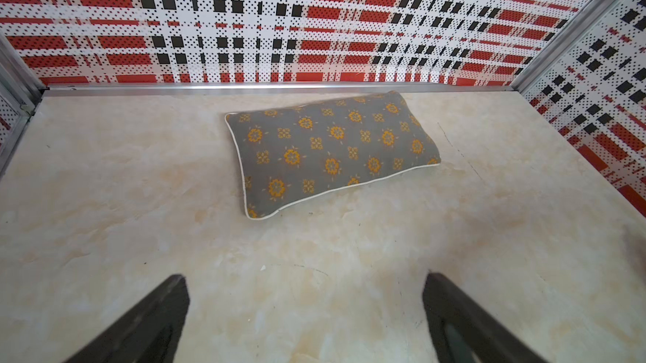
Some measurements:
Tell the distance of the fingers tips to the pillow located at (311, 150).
Close to 28.4 centimetres.

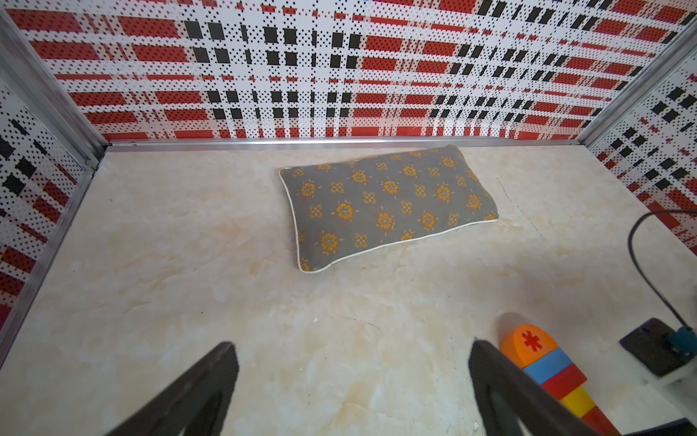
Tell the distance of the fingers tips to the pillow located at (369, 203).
Close to 28.4 centimetres.

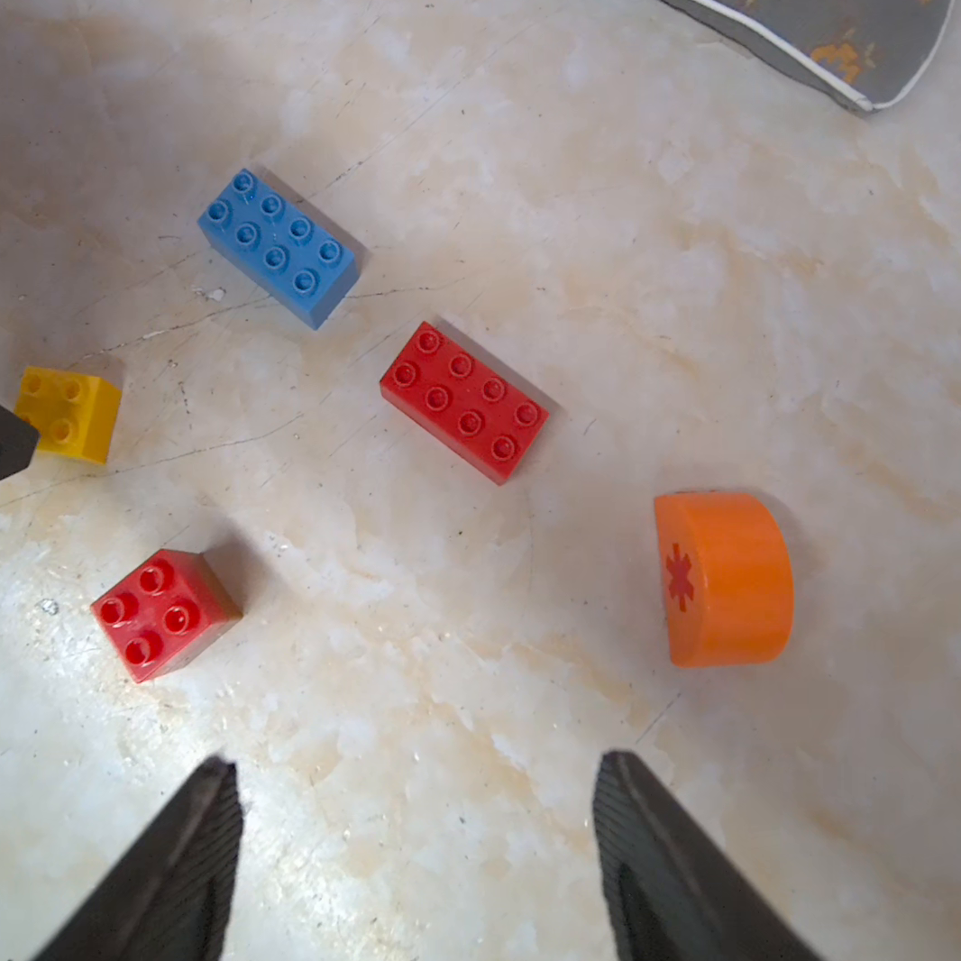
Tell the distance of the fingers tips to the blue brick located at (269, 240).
Close to 22.6 centimetres.

